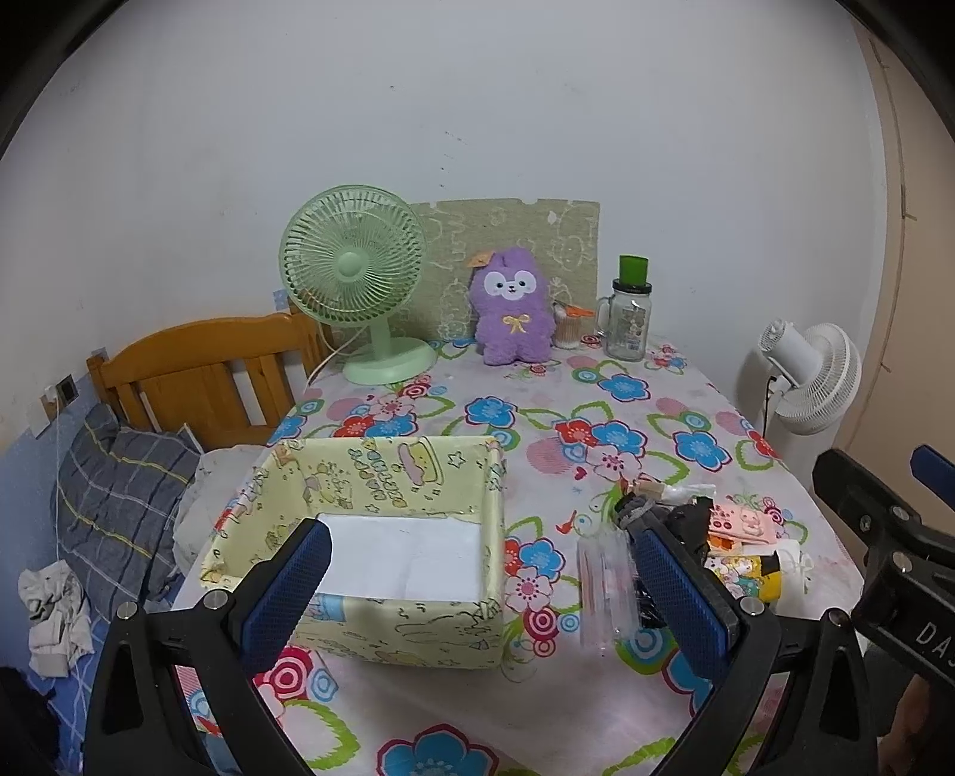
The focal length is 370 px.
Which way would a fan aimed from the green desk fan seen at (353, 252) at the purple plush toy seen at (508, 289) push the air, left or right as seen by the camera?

Right

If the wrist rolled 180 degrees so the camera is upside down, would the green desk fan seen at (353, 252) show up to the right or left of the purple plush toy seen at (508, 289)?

Right

